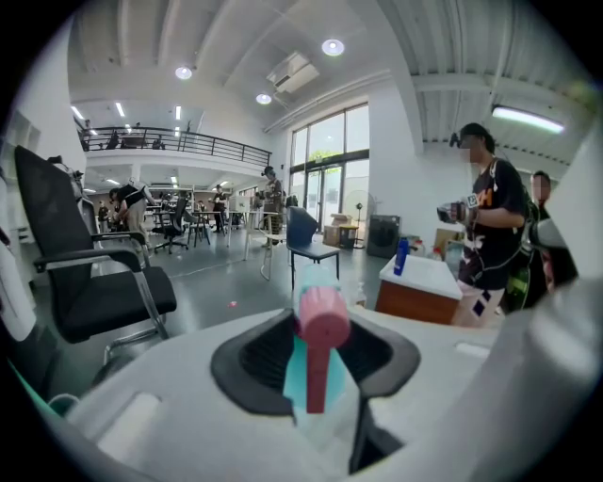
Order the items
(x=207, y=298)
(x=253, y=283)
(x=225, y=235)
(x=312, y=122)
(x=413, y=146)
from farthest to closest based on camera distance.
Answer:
1. (x=312, y=122)
2. (x=225, y=235)
3. (x=413, y=146)
4. (x=253, y=283)
5. (x=207, y=298)

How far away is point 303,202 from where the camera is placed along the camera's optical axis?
4873 millimetres

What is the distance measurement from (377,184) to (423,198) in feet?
3.554

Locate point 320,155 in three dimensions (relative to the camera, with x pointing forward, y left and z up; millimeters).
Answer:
(4257, -482, 2738)

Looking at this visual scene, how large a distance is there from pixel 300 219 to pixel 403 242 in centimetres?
99.6

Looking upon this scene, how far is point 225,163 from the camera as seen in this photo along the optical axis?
4.229m

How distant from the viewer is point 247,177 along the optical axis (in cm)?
521.0

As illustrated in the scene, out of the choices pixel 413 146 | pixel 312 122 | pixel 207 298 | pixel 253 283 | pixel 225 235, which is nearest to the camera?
pixel 207 298

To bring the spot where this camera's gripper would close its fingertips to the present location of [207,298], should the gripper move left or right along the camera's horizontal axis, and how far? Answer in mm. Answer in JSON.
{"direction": "left", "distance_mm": 848}

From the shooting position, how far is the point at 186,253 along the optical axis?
6.473 ft

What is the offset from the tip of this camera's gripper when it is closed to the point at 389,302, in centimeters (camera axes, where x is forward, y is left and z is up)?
(52.4, -42.1, -27.4)

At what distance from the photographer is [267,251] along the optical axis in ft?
8.157

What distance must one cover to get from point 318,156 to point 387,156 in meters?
2.266

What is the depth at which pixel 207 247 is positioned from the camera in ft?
8.082

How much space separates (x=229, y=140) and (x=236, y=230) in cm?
328.4

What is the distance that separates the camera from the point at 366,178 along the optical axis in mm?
3418

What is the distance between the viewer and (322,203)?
444.9 centimetres

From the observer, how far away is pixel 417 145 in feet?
6.704

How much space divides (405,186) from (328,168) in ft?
7.793

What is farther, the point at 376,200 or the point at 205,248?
the point at 376,200

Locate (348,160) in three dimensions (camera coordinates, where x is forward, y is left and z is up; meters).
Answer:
(3.630, -1.185, 2.225)

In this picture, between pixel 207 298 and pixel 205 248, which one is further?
pixel 205 248

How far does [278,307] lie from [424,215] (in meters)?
3.251

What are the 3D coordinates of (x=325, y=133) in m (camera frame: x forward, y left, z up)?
(4.029, -0.639, 3.500)

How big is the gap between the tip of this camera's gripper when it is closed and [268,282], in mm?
1452

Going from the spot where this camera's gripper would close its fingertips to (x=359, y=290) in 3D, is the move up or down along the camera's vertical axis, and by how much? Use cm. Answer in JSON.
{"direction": "down", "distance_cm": 30.2}

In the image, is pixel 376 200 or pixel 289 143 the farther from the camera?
pixel 289 143
